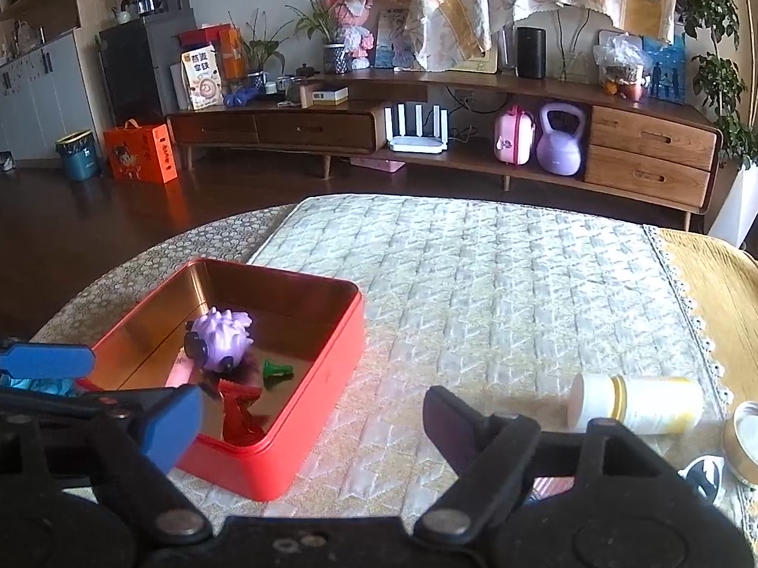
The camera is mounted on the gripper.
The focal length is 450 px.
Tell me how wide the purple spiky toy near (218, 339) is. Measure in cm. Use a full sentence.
The width across the purple spiky toy near (218, 339) works out to 5.4 cm.
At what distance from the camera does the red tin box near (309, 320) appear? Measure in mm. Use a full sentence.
The camera sees the red tin box near (309, 320) at a depth of 426 mm.
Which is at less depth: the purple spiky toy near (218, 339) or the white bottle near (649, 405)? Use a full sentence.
In this photo, of the purple spiky toy near (218, 339) and the white bottle near (649, 405), the one closer to the camera is the white bottle.
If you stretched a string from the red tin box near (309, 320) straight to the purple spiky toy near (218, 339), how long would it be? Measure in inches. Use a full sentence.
The vector from the red tin box near (309, 320) to the purple spiky toy near (218, 339) has a length of 3.9 in.
